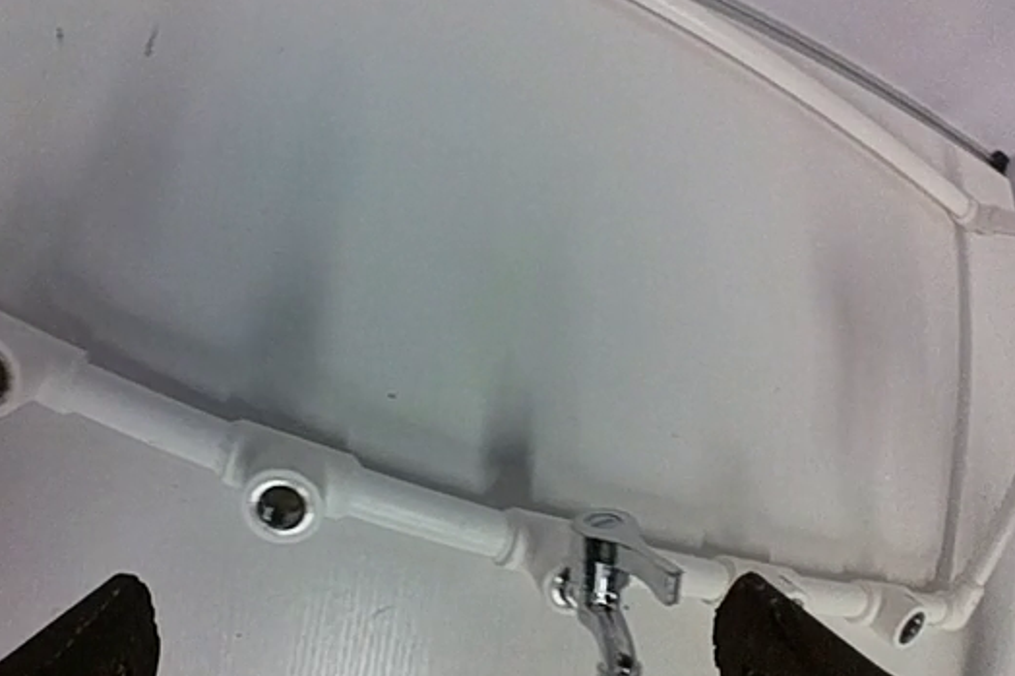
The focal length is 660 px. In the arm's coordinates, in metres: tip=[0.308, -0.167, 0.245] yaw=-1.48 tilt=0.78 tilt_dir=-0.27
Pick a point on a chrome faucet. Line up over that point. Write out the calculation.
Chrome faucet: at (611, 551)
Spot straight below the gripper: (301, 516)
Gap right in the image ≈ 0.122 m
Gap up in the image ≈ -0.016 m
Image right, in the arm's axes = (cos(yaw), sin(yaw)) = (cos(-1.48), sin(-1.48)) = (0.091, -0.996)
Image up, in the arm's axes = (-sin(yaw), cos(yaw)) = (0.996, 0.091)
Move = gap right × image right + gap up × image up = 0.122 × (0.091, -0.996) + (-0.016) × (0.996, 0.091) = (-0.005, -0.123) m
New position = tip + move = (0.308, -0.167) + (-0.005, -0.123) = (0.303, -0.290) m
Length of the move = √((-0.005)² + (-0.123)²) = 0.123 m
Lined up before the move (within 0.02 m)? 0.123 ≥ 0.02, so no
